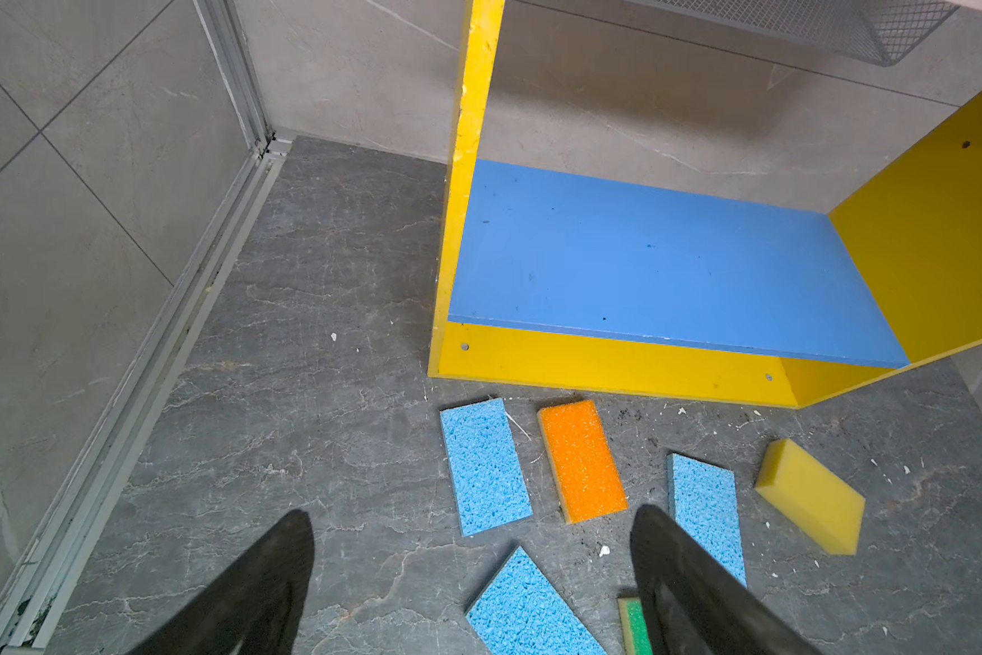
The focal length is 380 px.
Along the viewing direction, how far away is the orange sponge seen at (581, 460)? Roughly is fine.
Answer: 16 in
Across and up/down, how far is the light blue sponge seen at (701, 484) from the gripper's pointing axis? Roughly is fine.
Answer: 10 in right, then 10 in down
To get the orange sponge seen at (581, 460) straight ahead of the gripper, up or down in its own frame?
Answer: down
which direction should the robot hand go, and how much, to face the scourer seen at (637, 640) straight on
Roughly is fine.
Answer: 6 in right, then 12 in down
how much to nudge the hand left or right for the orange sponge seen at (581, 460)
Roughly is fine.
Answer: 5 in right
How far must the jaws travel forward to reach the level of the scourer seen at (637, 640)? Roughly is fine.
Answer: 5 in
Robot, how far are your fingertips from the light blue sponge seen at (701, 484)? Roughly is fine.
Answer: 18 in
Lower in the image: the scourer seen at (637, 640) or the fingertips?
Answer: the scourer seen at (637, 640)
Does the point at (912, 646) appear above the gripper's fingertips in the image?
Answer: no
